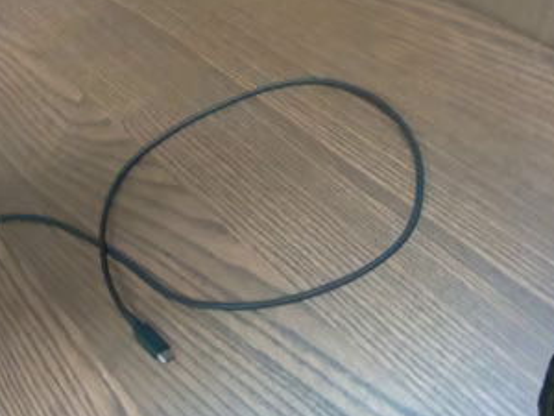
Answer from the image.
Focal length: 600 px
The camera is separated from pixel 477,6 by 18.1 inches.
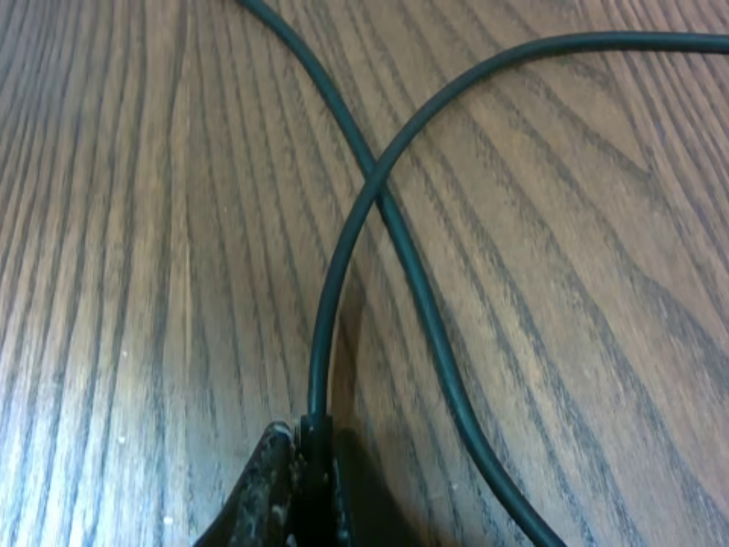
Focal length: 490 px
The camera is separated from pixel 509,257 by 4.8 inches.
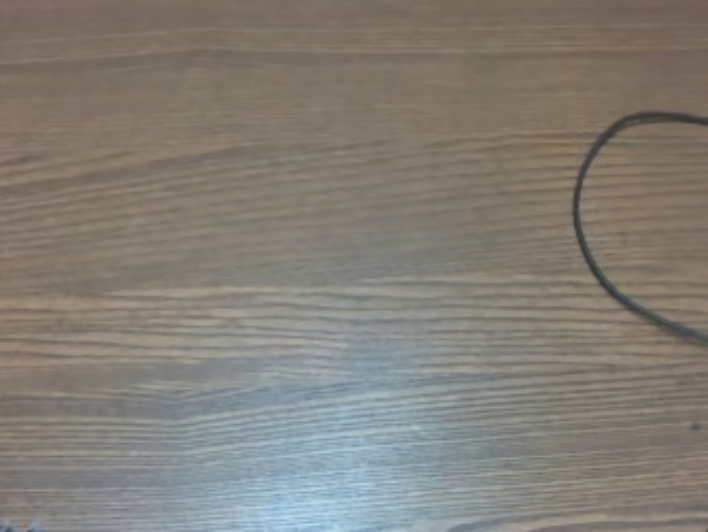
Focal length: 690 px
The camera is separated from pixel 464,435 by 16.8 inches.
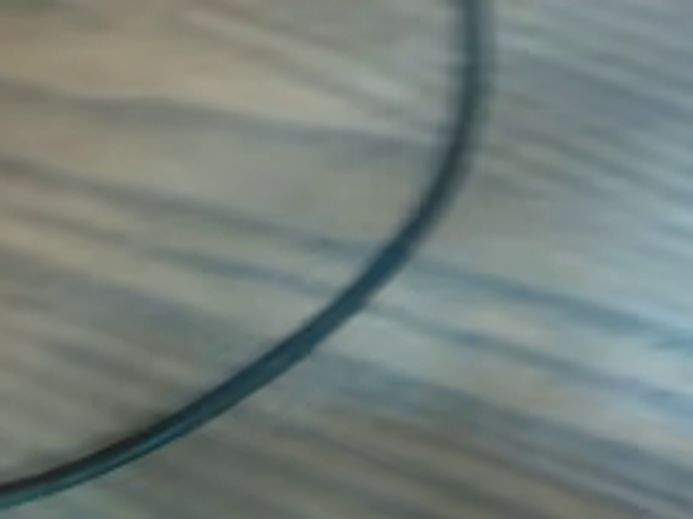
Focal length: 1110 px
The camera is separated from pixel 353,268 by 8.1 inches.
